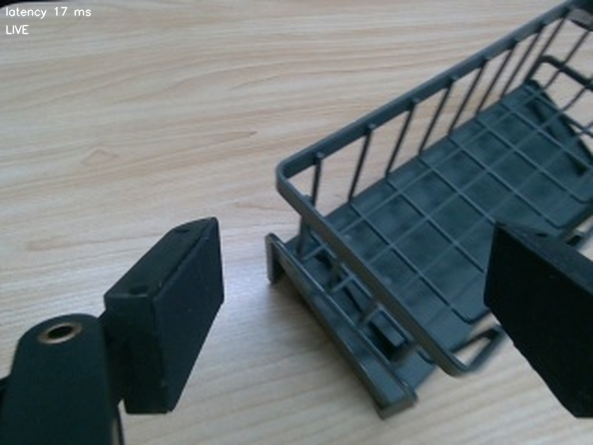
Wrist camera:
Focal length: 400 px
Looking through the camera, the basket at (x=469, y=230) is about 10 in away.
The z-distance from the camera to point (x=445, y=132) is 12 in.
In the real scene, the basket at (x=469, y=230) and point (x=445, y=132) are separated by 4 in, point to point.
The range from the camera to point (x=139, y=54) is 13 in.
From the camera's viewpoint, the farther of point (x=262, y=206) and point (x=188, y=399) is point (x=262, y=206).
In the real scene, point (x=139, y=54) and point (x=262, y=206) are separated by 7 in, point to point.
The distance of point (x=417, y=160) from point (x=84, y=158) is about 9 in.
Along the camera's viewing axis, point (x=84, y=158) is 11 in out.
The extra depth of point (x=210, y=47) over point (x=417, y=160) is 2 in.
